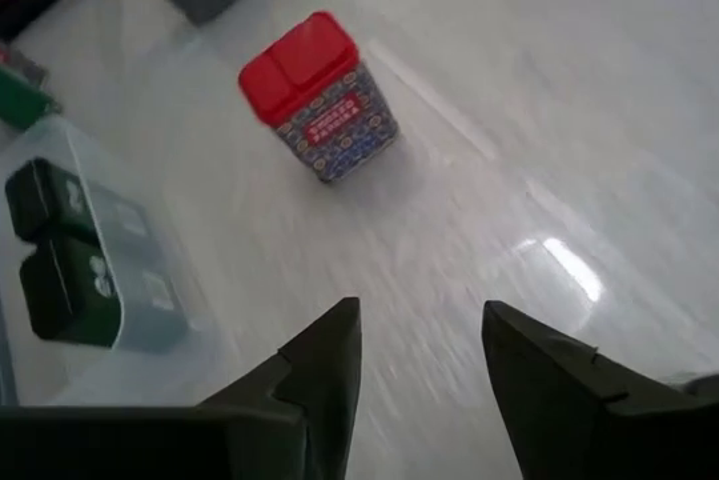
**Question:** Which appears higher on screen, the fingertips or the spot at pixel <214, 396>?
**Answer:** The fingertips

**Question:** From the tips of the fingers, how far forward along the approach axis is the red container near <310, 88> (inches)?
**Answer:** ~5.7 in

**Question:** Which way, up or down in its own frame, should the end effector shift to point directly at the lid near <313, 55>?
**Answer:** Up

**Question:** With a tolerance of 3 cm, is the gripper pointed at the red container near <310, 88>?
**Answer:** No

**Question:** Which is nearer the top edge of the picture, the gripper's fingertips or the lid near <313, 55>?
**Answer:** The lid near <313, 55>

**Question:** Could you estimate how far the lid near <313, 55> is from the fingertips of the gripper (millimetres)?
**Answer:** ~173 mm

